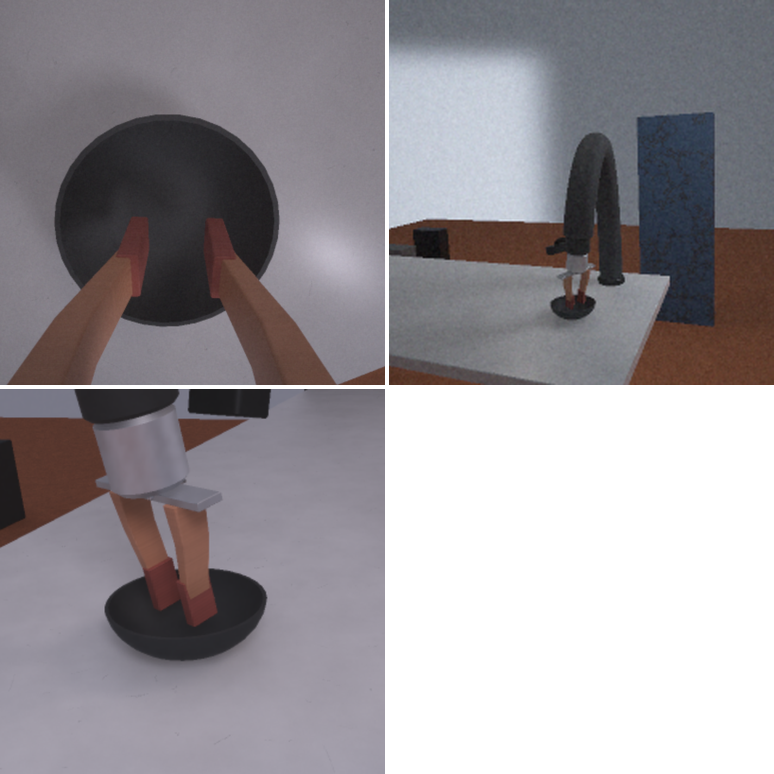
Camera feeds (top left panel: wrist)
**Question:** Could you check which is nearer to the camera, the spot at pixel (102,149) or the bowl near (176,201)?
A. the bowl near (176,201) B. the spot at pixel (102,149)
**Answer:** B

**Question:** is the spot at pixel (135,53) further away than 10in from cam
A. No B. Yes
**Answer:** A

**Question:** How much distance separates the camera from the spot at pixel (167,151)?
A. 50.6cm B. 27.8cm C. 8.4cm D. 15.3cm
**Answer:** D

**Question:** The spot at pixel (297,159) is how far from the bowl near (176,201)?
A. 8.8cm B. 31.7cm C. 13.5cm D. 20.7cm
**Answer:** A

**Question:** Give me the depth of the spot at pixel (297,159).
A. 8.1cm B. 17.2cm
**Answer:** B

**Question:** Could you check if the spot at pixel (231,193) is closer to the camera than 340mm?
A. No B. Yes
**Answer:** B

